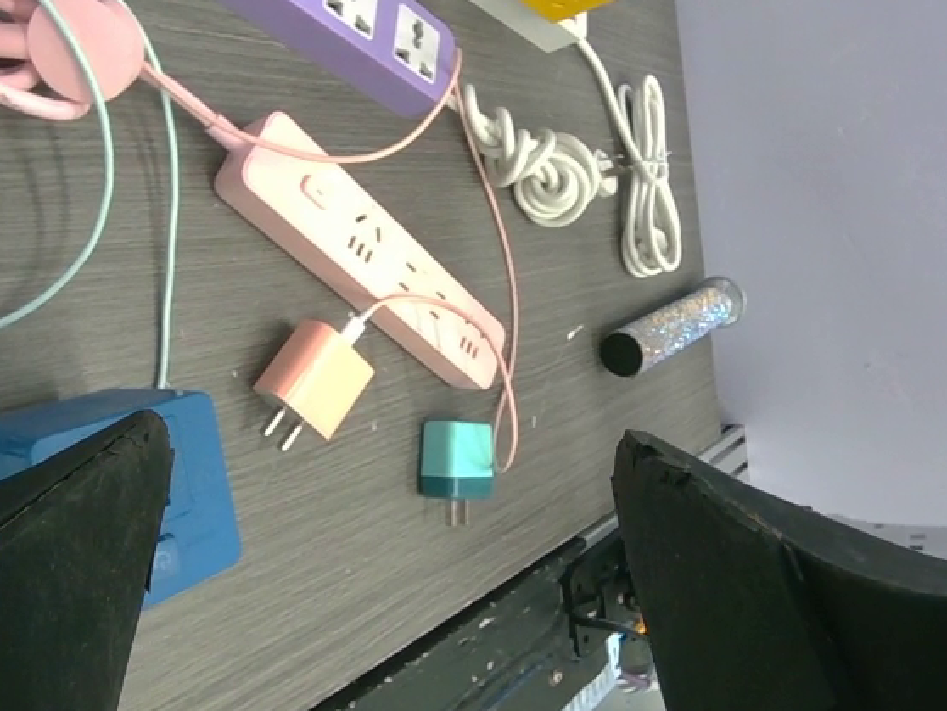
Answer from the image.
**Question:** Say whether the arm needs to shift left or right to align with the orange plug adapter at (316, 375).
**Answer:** Left

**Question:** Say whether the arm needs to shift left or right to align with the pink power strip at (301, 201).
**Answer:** Left

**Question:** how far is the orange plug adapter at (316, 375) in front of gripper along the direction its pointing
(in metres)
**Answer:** 0.128 m

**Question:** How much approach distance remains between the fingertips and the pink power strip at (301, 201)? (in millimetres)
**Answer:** 191 mm

